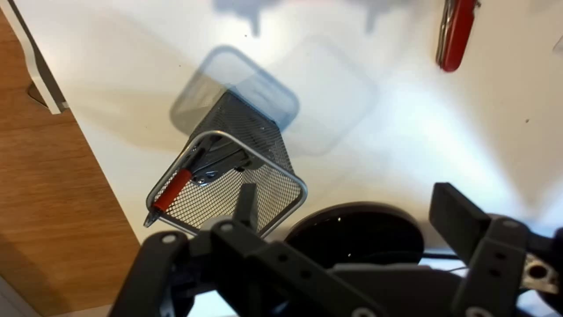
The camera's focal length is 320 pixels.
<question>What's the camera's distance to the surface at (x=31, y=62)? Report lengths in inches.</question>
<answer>The surface at (x=31, y=62) lies at roughly 22 inches from the camera.</answer>
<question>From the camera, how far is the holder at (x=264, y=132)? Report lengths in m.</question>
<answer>The distance between the lens and the holder at (x=264, y=132) is 0.30 metres.</answer>
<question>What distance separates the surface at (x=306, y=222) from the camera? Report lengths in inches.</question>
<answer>In this image, the depth of the surface at (x=306, y=222) is roughly 16 inches.</answer>
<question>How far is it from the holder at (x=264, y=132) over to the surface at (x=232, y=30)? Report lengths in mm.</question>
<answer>Straight-line distance, the holder at (x=264, y=132) to the surface at (x=232, y=30): 94 millimetres.</answer>
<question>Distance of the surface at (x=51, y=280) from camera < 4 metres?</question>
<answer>yes</answer>
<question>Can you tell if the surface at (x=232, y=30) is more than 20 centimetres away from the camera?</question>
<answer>yes</answer>
